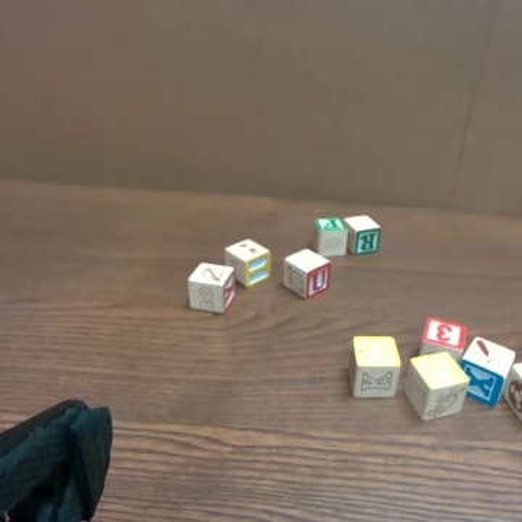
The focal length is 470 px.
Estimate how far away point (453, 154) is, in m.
0.596
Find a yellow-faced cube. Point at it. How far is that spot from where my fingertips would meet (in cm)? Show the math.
Where the fingertips would meet: pixel (321, 428), depth ~ 9.5 cm
Yellow-faced cube: pixel (374, 361), depth ~ 31.6 cm
Ahead = object depth - fingertip depth = 31.6 - 9.5 = 22.1 cm
Right of the fingertips ~ 3.3 cm
Down from the fingertips ~ 3.3 cm
Straight-line distance = sqrt(ahead**2 + right**2 + down**2) = sqrt(22.1**2 + 3.3**2 + 3.3**2) = 22.6 cm
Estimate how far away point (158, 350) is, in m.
0.356
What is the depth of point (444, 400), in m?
0.309
